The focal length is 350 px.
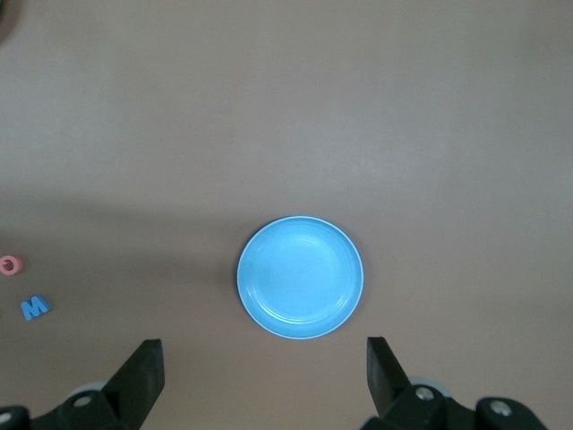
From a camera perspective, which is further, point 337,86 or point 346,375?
point 346,375

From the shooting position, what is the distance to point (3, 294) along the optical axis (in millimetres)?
567

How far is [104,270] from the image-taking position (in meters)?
0.56

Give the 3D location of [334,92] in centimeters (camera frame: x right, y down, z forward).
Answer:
(7.1, -19.2, 53.7)

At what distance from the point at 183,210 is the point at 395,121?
14.29 inches

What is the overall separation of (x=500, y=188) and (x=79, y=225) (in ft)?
2.23

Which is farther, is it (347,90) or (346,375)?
(346,375)

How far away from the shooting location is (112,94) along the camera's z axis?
0.54 m

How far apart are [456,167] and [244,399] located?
1.695 feet

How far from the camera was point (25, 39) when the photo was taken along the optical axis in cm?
53.0

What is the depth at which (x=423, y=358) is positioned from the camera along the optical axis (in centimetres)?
57.5

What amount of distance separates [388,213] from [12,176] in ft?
1.98

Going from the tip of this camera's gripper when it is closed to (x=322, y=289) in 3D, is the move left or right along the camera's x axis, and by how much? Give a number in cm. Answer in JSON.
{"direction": "right", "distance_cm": 6.6}

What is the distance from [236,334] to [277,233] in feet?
0.60

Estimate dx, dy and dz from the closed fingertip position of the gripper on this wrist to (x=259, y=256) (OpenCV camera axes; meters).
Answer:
(-0.036, 0.004, 0.392)

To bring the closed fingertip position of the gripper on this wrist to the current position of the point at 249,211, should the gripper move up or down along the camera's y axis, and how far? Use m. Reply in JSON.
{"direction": "up", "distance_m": 0.067}

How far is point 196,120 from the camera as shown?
1.775 ft

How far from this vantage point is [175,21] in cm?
52.7

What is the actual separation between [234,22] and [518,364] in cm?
72.1

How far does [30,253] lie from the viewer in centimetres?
56.0

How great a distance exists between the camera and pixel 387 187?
1.804 ft

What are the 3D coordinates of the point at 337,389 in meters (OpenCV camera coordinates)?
(0.083, 0.291, 0.581)

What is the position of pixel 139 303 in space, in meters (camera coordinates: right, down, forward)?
(-0.246, 0.143, 0.568)

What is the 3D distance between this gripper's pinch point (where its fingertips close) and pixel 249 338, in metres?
0.44
